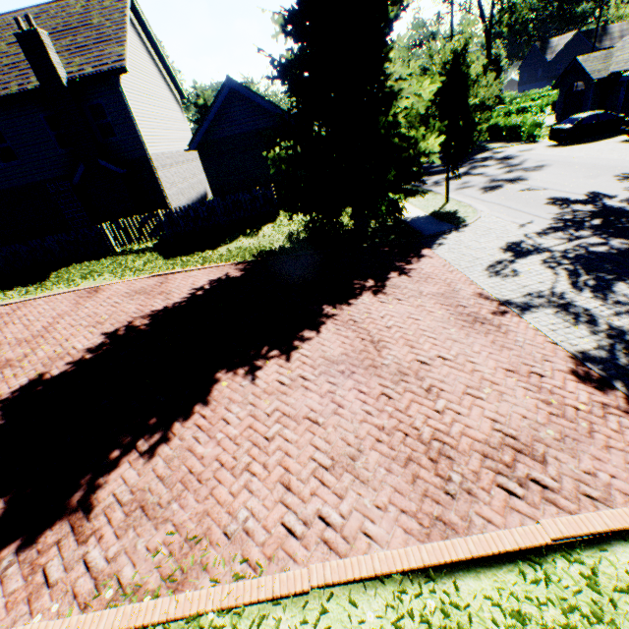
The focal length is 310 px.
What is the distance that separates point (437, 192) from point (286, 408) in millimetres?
16666

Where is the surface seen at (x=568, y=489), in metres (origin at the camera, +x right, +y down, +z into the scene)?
(3.00, 2.07, 3.72)

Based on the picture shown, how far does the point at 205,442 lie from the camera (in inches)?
186

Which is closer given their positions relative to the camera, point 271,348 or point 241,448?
point 241,448

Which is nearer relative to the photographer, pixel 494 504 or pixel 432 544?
pixel 432 544

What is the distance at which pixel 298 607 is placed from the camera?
3.01 metres

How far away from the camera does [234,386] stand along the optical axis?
227 inches

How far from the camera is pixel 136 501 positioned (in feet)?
13.2

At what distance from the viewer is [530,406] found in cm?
482

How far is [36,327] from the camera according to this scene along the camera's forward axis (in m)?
8.99

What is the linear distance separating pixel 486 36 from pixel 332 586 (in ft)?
151

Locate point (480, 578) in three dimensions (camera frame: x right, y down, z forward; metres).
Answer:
(1.65, 2.62, 3.12)

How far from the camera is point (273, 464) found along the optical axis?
432 cm

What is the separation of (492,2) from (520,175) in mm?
28454

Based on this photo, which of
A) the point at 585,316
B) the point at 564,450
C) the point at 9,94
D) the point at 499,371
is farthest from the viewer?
the point at 9,94

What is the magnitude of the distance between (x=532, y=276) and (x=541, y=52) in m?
95.7

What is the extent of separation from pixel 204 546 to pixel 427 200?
55.9 ft

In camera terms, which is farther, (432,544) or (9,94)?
(9,94)

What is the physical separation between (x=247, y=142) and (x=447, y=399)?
15.9 m

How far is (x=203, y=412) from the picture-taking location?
5.27 meters

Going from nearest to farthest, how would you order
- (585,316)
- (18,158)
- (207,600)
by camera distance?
(207,600) → (585,316) → (18,158)

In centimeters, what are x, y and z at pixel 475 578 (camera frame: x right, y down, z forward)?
(160, 263, 313)

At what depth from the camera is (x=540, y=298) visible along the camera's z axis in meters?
7.32
